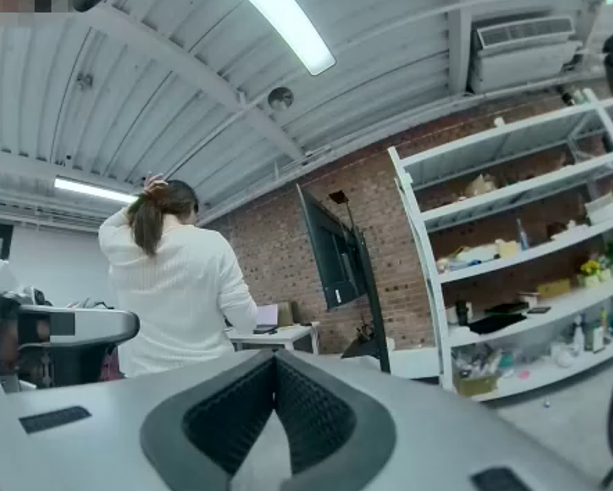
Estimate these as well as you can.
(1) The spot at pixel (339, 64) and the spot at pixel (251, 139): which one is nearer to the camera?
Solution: The spot at pixel (339, 64).
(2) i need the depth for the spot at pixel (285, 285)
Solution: Around 2.53 m.
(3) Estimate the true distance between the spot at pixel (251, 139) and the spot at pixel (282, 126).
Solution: Around 0.39 m.
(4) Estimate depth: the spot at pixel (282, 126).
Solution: Around 2.18 m.
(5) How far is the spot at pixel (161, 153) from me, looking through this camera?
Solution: Around 1.98 m.
